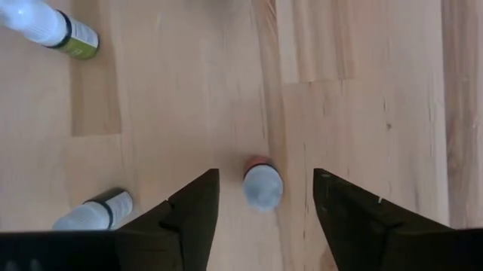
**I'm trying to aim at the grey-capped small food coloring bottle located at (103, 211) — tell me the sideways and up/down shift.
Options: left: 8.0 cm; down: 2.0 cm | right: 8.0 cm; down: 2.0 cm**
left: 8.0 cm; down: 2.0 cm

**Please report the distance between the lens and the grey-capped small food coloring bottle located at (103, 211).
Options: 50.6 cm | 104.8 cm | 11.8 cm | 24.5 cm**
11.8 cm

